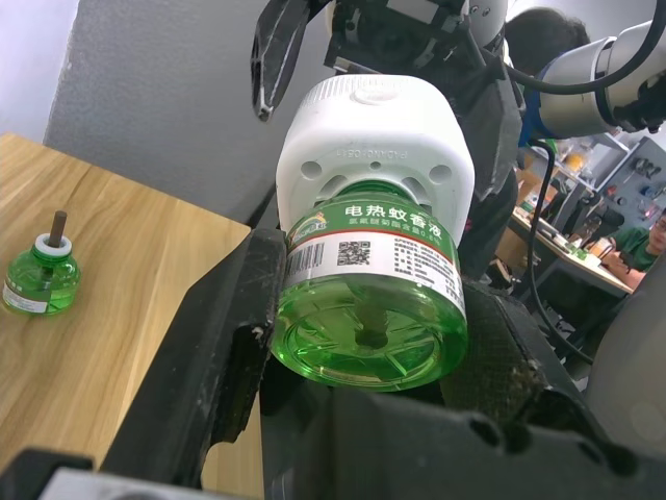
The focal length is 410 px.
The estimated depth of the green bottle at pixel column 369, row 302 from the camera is 0.072 metres.
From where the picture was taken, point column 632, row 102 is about 0.269 metres away.
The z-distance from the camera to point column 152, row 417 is 0.062 metres.
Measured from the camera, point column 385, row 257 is 0.073 metres away.
